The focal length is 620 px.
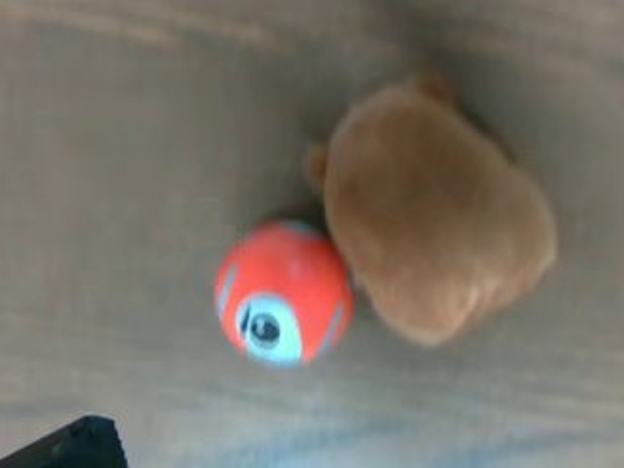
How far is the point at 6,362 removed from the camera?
30.9cm

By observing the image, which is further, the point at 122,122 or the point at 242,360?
the point at 122,122

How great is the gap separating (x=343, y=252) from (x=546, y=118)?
140 mm

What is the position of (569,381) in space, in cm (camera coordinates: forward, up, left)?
(28.2, -7.1, -12.4)

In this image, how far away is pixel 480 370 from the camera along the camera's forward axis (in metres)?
0.287

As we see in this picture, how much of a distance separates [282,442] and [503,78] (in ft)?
0.690

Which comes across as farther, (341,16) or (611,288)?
(341,16)

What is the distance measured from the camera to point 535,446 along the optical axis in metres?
0.279

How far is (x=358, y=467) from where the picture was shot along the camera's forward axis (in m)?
0.285

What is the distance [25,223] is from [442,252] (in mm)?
210

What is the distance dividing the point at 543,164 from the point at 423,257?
121 mm

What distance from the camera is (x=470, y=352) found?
0.289 metres

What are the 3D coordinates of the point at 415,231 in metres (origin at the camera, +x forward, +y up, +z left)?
(0.218, 0.001, -0.037)

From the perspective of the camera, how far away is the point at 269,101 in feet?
1.049

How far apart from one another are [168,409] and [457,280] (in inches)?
6.13

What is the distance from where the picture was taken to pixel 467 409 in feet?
0.934

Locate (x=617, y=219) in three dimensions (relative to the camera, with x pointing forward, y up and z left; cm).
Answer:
(29.3, 0.7, -15.4)

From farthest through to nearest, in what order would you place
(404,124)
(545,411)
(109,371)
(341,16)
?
1. (341,16)
2. (109,371)
3. (545,411)
4. (404,124)

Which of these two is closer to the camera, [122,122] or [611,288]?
[611,288]

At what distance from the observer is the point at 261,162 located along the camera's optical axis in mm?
315

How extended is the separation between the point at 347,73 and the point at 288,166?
2.27 inches

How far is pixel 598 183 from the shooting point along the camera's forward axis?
0.973 ft

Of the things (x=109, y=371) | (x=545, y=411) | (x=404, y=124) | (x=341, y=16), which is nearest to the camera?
(x=404, y=124)
